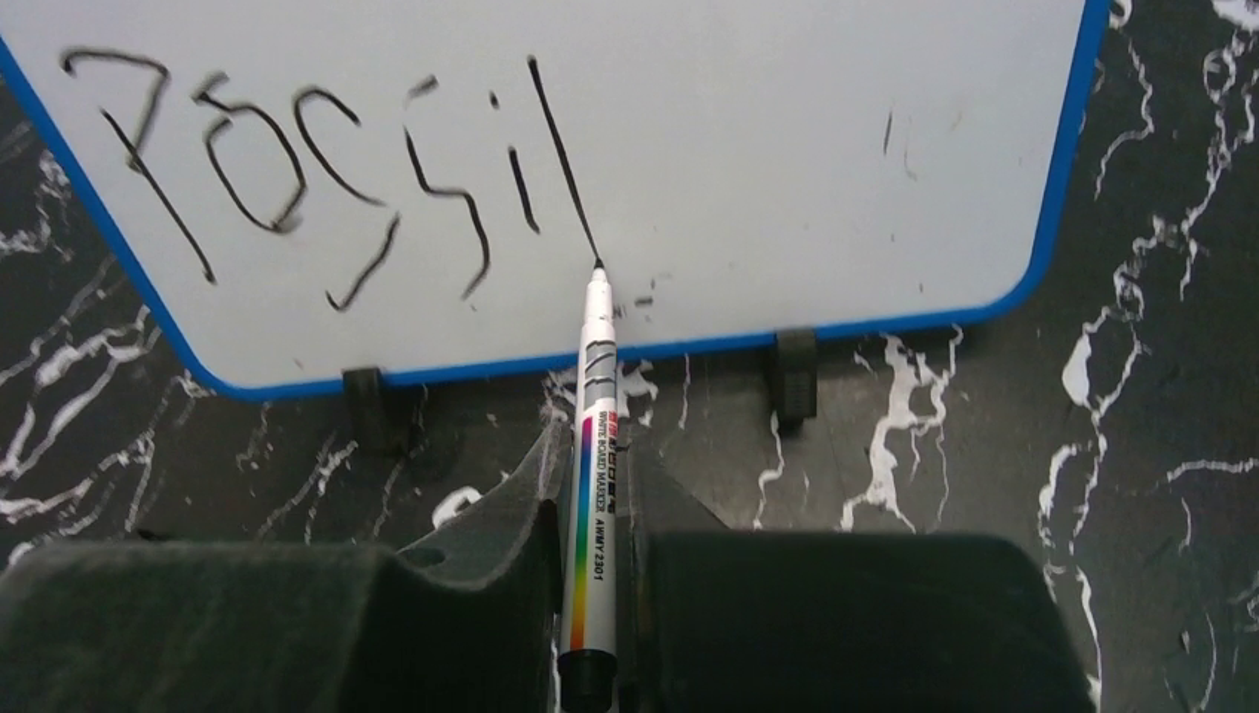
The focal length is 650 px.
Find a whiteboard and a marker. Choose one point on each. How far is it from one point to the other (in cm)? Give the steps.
Whiteboard: at (811, 149), depth ≈ 18.5 cm
Marker: at (588, 630), depth ≈ 9.8 cm
Offset across the image ≈ 11.8 cm
Depth offset = 18.5 − 9.8 = 8.7 cm
Straight-line distance = √(offset across the image² + depth offset²) = √(11.8² + 8.7²) = 14.7 cm
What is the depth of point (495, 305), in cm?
21.6
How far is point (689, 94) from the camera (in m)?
0.18
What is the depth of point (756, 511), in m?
0.22
